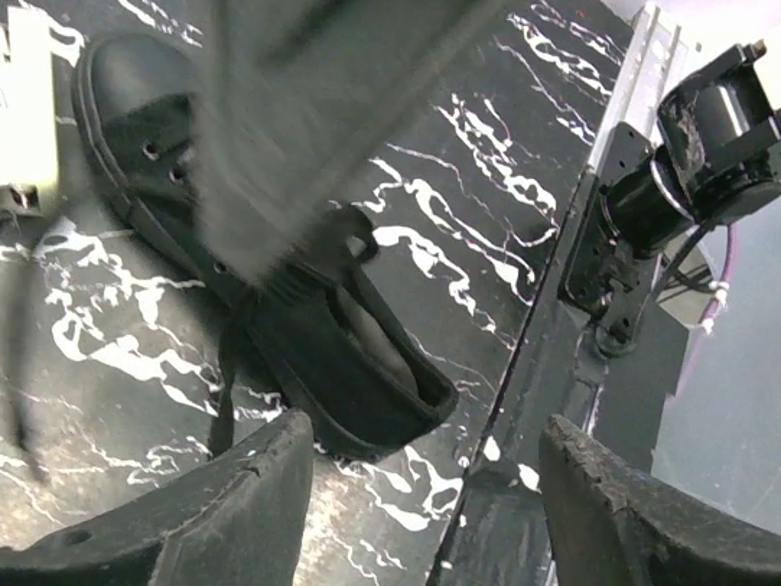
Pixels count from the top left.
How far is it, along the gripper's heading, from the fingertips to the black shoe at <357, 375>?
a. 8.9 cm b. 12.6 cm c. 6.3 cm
a.
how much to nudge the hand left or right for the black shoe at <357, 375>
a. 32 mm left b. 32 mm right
a.
